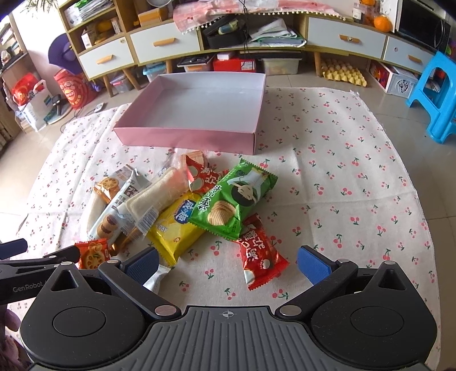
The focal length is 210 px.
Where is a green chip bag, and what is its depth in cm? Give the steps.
Location: (230, 199)
Opposite edges: (214, 186), (250, 211)
Size in the image = √((250 − 214)² + (211 − 186)²) = 44 px
Physical size ≈ 4.7 cm
Distance = focal length × physical size ÷ size in the image = 210 × 4.7 ÷ 44 = 22.4 cm
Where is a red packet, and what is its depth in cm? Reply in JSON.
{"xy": [259, 256], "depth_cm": 21.5}
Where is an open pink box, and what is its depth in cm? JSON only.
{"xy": [187, 140], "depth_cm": 32.3}
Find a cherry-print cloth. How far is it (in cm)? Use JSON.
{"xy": [342, 182], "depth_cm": 27.9}
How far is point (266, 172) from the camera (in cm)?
26.0
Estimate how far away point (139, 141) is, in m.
0.349
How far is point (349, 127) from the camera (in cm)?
33.5
